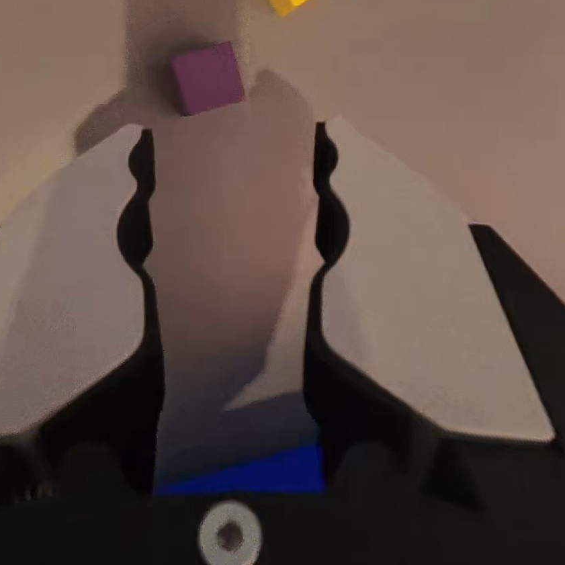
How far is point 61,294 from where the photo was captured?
3.20 inches

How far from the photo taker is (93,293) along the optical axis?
3.21 inches

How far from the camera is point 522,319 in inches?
3.27

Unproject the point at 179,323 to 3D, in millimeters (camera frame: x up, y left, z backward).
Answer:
(-15, 48, -254)

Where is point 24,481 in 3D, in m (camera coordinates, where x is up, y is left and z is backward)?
(-0.022, 0.031, -0.069)

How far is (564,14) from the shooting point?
10.45 inches

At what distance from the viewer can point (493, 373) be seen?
0.08 metres

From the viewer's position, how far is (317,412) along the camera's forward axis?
84 millimetres

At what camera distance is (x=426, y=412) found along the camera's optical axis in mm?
72

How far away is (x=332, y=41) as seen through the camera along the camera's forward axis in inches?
9.30

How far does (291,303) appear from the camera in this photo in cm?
26.6
